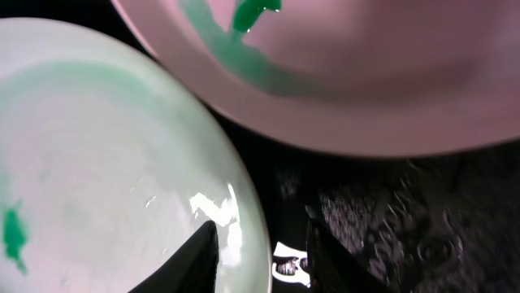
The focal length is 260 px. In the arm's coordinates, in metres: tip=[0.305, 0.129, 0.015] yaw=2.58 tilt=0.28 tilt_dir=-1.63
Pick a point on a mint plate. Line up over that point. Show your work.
Mint plate: pixel (114, 154)
Going straight down, the gripper lands at: (262, 222)
Error right in the image ≈ -0.072 m
Error up in the image ≈ 0.024 m
Image right, in the arm's axes = (cos(yaw), sin(yaw)) = (cos(2.58), sin(2.58)) = (-0.846, 0.533)
Image up, in the arm's axes = (-sin(yaw), cos(yaw)) = (-0.533, -0.846)
Move = error right * image right + error up * image up = -0.072 * (-0.846, 0.533) + 0.024 * (-0.533, -0.846) = (0.048, -0.059) m
Target = tip + move = (0.305, 0.129) + (0.048, -0.059) = (0.353, 0.070) m
Distance to move = sqrt(0.048^2 + (-0.059)^2) = 0.076 m
Lined up to begin with (within 0.02 m)? 0.076 >= 0.02, so no
